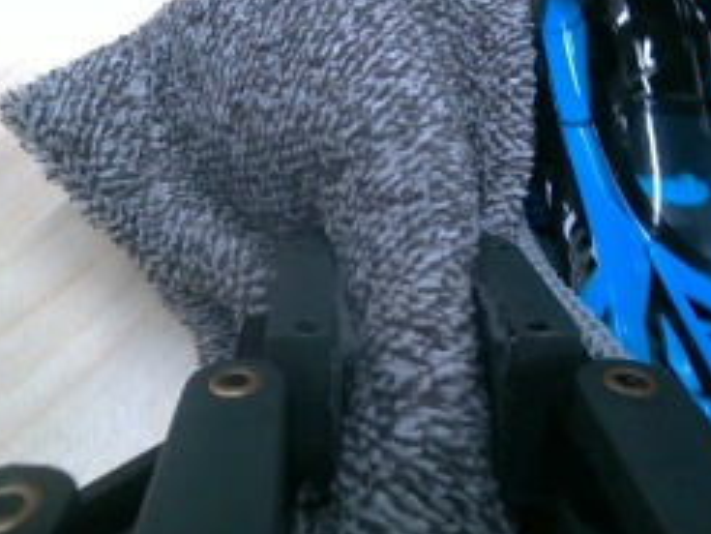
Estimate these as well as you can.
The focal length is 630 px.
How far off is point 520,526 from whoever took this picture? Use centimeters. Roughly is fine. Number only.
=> 8
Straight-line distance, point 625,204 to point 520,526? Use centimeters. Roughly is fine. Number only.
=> 6
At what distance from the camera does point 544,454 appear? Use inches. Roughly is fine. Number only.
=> 3
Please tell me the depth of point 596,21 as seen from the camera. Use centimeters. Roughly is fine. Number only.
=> 13
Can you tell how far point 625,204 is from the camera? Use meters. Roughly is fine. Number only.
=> 0.12
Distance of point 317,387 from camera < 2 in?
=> no
